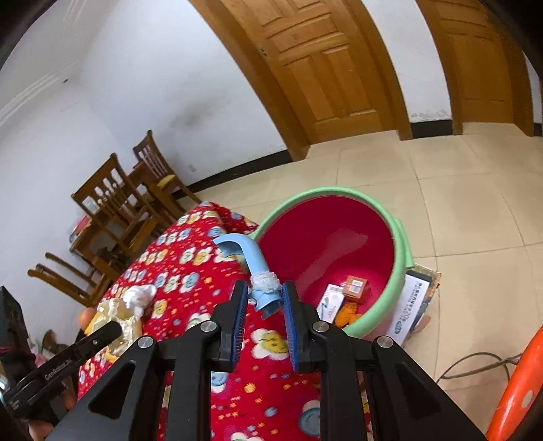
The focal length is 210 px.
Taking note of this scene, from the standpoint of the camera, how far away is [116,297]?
425 mm

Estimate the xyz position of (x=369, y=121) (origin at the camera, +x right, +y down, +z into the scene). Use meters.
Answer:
(0.810, -0.872, 1.349)

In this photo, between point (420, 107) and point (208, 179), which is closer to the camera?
point (420, 107)

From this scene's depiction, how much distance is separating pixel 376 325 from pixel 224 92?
1.735m

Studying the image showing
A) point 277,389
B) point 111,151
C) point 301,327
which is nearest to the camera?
point 301,327

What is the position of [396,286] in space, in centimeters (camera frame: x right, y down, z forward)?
(13.2, 5.6, 17.9)

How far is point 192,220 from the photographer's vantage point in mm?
456

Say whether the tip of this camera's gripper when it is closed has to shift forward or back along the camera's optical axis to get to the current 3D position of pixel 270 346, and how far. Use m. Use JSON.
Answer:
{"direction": "forward", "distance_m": 0.042}

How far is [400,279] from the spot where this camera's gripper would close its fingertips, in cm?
15.1

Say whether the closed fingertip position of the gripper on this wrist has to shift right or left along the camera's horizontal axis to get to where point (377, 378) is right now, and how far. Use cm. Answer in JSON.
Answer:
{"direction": "right", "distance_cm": 3.7}

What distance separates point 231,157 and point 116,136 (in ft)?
5.702

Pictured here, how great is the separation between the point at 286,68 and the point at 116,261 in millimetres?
1941

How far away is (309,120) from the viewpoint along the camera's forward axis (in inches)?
61.47

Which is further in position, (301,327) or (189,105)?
(189,105)

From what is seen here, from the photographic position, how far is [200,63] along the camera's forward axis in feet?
3.861

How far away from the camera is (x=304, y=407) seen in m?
0.118

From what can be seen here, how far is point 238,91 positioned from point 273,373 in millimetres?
1687

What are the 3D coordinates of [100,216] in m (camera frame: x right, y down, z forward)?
(-1.032, -0.095, 0.999)

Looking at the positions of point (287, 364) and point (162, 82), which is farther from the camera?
point (162, 82)

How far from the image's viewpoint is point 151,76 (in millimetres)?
1319

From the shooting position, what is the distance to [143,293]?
0.299 metres

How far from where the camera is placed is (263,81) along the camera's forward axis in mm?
1252

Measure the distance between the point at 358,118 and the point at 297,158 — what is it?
0.616m

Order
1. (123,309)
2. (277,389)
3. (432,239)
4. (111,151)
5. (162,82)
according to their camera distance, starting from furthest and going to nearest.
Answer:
(111,151) > (162,82) > (432,239) > (123,309) > (277,389)

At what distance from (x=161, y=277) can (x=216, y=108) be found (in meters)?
1.609

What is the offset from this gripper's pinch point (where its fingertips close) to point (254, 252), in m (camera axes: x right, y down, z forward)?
(-0.009, -0.024, 0.001)

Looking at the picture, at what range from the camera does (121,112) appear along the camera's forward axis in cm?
169.9
